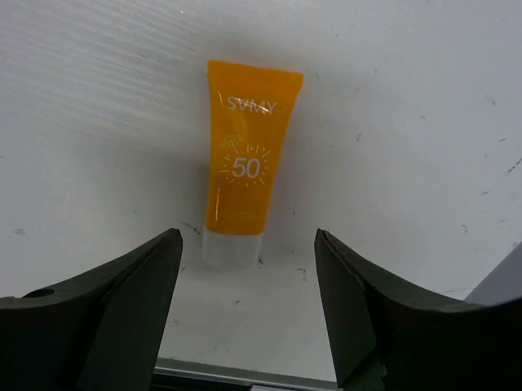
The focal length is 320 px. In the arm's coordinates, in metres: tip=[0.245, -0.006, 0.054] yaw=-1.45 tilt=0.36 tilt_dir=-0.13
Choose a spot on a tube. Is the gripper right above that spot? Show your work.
Tube: pixel (253, 99)
Going straight down, the gripper lands at: (245, 206)
Offset right in the image ~ 0.005 m
Offset up in the image ~ 0.056 m
Image right, in the arm's axes = (cos(yaw), sin(yaw)) = (cos(-1.45), sin(-1.45)) = (0.121, -0.993)
Image up, in the arm's axes = (-sin(yaw), cos(yaw)) = (0.993, 0.121)
Move = offset right * image right + offset up * image up = 0.005 * (0.121, -0.993) + 0.056 * (0.993, 0.121) = (0.056, 0.002) m
New position = tip + move = (0.245, -0.006) + (0.056, 0.002) = (0.301, -0.004) m
Length of the move = sqrt(0.056**2 + 0.002**2) = 0.056 m
Lined up (within 0.02 m)? 0.056 >= 0.02, so no
